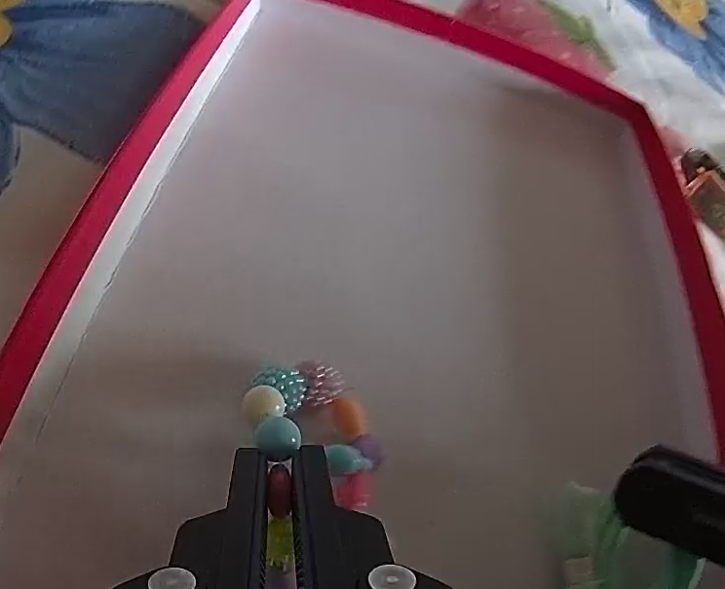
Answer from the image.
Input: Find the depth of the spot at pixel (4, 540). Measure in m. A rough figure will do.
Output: Looks like 0.11 m.
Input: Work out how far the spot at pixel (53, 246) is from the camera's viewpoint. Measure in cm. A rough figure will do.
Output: Estimated at 15 cm.
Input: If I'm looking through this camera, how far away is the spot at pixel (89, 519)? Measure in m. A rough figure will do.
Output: Looks like 0.12 m.
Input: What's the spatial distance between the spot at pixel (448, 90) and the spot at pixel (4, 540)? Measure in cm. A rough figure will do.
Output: Around 25 cm, point to point.
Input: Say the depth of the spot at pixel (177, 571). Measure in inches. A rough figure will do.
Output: The camera is 3 in from the spot at pixel (177, 571).
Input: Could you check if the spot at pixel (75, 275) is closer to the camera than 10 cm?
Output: nope
